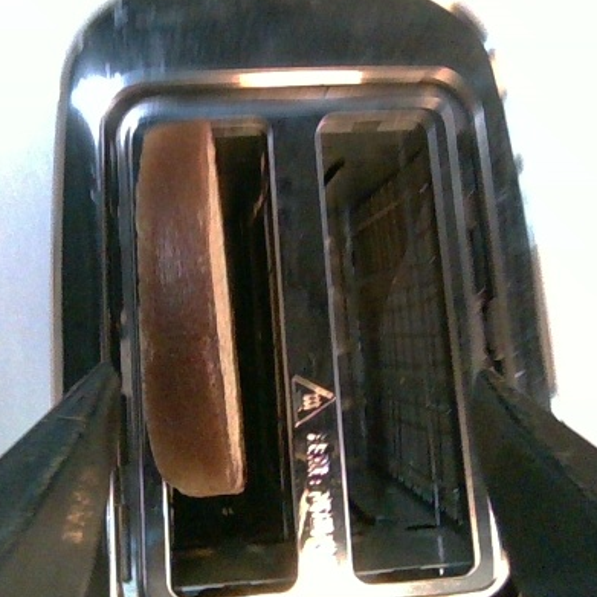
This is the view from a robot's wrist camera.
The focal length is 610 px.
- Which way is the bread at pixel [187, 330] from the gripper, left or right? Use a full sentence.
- The side of the gripper that the bread at pixel [187, 330] is on is the left.
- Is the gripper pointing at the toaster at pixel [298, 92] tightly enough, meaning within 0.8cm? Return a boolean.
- false
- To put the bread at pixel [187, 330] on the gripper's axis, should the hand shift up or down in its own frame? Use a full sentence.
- For pointing at the bread at pixel [187, 330], the required vertical shift in the end effector's frame is down.
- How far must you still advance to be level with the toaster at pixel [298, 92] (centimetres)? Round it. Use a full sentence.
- The toaster at pixel [298, 92] lies ahead of the gripper tips, along the gripper axis, by 12cm.
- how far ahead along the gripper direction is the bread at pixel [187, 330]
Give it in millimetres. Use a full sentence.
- Only counting the approach direction, the bread at pixel [187, 330] is forward of the fingertip plane by 41mm.
